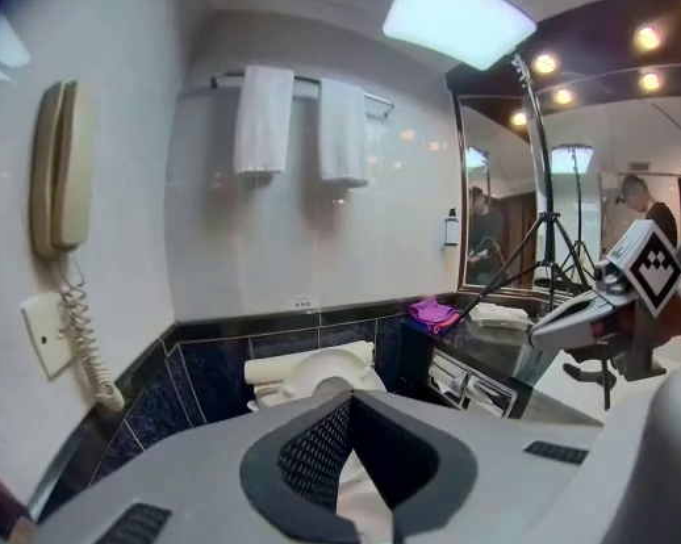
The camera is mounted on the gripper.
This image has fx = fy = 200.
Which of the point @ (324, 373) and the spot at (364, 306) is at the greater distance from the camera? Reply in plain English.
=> I'd go with the spot at (364, 306).
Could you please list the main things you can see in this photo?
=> Wall phone, two towels, toilet, mirrors, tripod light, purple cloth, gripper, person's reflection
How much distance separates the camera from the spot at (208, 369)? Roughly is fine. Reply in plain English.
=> Its depth is about 54 cm.
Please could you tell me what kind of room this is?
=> It is a bathroom with pale walls and dark tiles lower down.
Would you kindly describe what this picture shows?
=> A gripper points towards a toilet in a bathroom with a wall phone, hanging white towels, a lamp on a tripod and mirrors reflecting a person.
